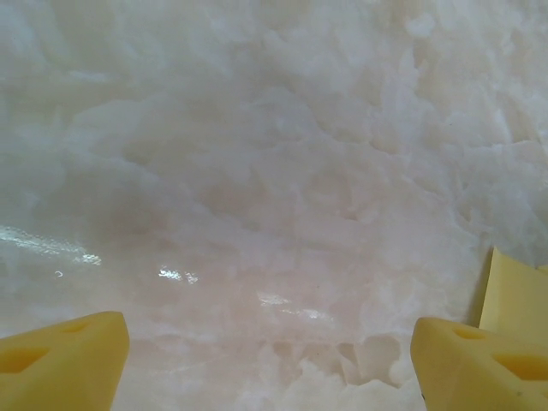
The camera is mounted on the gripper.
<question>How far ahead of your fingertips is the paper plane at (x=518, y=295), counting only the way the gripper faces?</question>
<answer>10.6 cm from the fingertips.</answer>
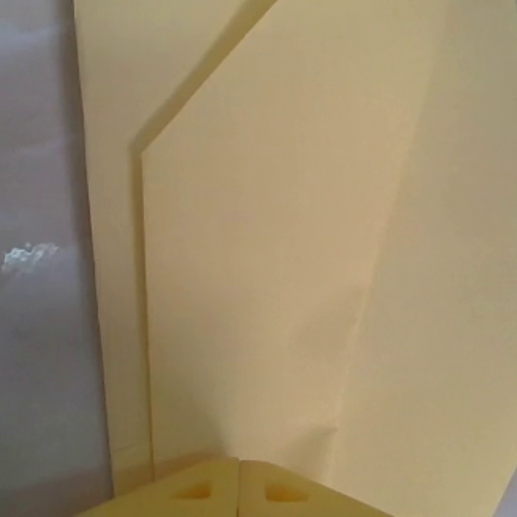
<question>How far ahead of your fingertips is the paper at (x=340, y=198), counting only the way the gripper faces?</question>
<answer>3.0 cm from the fingertips.</answer>
